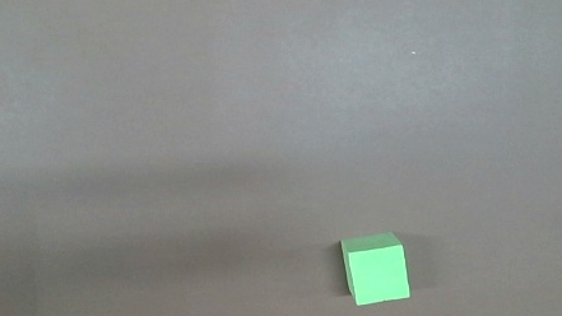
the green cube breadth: 6.2 centimeters.
